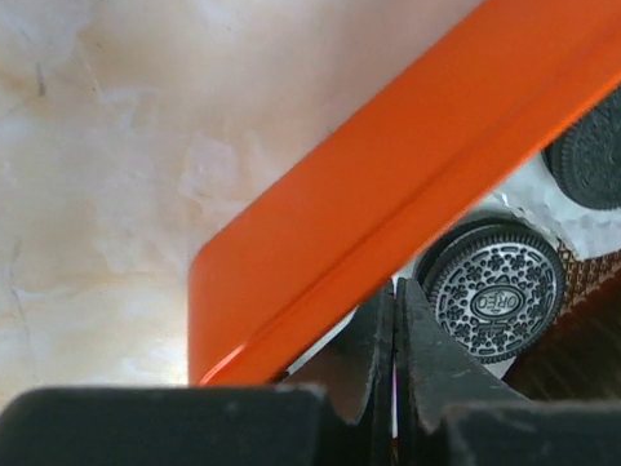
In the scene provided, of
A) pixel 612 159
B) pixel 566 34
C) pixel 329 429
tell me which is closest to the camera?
pixel 329 429

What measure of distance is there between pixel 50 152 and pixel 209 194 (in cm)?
3.7

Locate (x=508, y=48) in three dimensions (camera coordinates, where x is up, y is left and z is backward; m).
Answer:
(0.039, -0.042, -0.113)

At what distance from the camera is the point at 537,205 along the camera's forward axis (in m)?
0.164

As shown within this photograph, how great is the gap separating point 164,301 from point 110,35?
0.071 meters

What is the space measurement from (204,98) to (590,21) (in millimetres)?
88

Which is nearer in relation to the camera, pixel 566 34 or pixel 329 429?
pixel 329 429

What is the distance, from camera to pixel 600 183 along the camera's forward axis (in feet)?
0.513

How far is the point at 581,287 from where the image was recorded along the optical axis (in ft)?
0.606

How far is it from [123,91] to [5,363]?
83mm

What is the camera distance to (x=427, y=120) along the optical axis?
117 mm

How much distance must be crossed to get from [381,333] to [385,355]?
0.011m

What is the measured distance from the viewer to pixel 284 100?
0.465 ft

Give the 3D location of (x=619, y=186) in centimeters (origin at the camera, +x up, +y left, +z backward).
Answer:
(1.4, -9.4, -15.8)

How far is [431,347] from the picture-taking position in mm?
96

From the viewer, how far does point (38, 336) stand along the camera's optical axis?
0.530 feet

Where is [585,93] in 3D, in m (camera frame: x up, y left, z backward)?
(0.025, -0.049, -0.093)

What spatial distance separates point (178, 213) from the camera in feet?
0.497

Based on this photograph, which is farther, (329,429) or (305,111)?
(305,111)

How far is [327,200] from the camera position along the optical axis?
125mm

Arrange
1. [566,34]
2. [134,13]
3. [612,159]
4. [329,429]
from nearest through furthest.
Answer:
[329,429] → [566,34] → [134,13] → [612,159]

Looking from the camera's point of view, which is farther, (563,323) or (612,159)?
(563,323)
